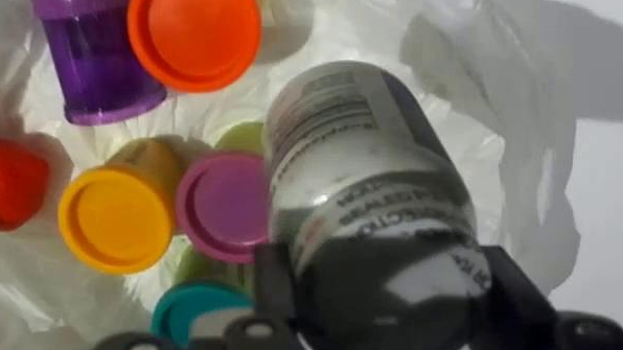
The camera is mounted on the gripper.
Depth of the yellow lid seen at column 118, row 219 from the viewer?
327 mm.
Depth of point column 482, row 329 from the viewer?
160 mm.
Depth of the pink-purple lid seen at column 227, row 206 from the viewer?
320 mm.
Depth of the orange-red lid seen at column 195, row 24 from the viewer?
289 mm.
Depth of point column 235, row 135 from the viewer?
356 mm.
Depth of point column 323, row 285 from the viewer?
160 mm.
